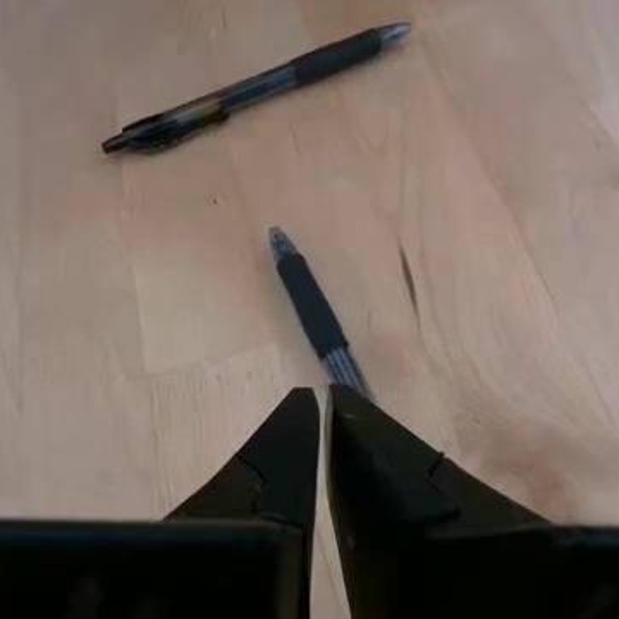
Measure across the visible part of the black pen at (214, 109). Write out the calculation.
Actual span ≈ 14.2 cm
Edges: (106, 152), (408, 32)
Span in the image = sqrt((408 - 106)^2 + (152 - 32)^2) = 325 px
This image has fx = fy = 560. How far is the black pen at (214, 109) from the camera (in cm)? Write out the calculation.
Distance = focal length * actual span / span in the image = 560 * 14.2 / 325 = 24.5 cm
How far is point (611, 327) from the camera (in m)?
0.178
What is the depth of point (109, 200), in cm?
23.1
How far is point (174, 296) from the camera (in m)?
0.207
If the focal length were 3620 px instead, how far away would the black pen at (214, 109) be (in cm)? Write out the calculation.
Distance = focal length * actual span / span in the image = 3620 * 14.2 / 325 = 158.2 cm
